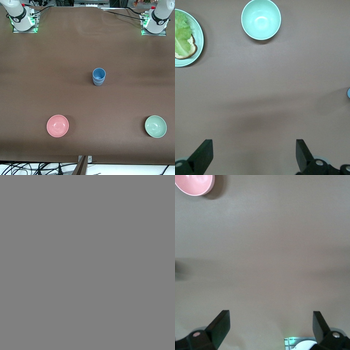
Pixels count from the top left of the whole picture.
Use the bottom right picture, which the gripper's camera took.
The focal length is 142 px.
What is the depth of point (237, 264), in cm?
58.8
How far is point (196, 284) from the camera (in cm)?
62.8
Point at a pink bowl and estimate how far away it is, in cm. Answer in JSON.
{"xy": [193, 183], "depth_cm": 49.5}
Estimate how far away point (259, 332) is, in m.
0.690
